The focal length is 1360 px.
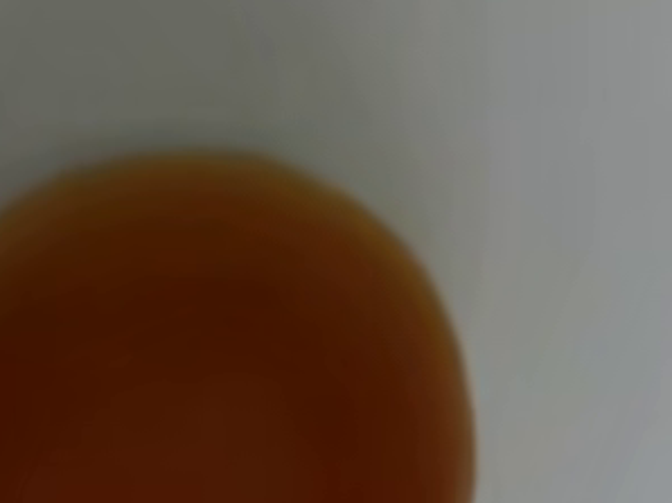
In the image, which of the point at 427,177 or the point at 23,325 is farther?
the point at 427,177

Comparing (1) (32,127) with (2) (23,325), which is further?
(1) (32,127)

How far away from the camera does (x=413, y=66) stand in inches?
6.11

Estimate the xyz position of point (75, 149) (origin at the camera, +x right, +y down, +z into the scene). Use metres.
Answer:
(-0.030, -0.012, 0.155)

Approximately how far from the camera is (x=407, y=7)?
15.3 centimetres

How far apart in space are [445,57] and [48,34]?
0.044 m

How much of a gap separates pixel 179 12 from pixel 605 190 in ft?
0.172

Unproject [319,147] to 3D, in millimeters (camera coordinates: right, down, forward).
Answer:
(-2, -12, 157)

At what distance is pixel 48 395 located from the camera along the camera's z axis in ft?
0.414

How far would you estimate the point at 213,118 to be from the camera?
0.509 feet

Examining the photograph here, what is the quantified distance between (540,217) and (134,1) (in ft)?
0.171

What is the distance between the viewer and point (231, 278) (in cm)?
13.2

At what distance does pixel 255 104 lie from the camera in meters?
0.155

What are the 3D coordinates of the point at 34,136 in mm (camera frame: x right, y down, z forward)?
(-34, -13, 155)

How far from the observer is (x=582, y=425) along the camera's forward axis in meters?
0.169

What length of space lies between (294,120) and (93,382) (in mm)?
44

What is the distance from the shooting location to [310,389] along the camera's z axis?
13.0cm

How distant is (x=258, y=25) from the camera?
0.501ft

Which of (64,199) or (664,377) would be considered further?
(664,377)
